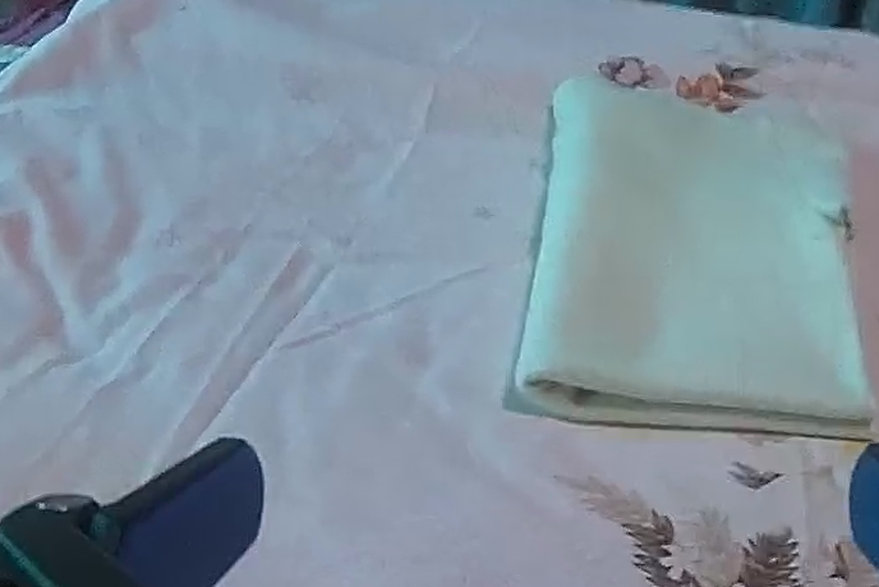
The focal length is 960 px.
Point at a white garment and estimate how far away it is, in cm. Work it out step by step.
Pixel: (686, 294)
Endpoints: (541, 242), (850, 285)
Size in the image = sqrt((850 - 541)^2 + (285 - 242)^2) = 312 px
Physical size: about 18.1 cm
Depth = focal length * physical size / size in the image = 960 * 18.1 / 312 = 55.7 cm
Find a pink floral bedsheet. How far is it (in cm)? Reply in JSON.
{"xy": [253, 196], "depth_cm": 60.7}
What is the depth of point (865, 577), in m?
0.395
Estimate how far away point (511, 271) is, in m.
0.564
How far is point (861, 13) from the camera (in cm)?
181.8
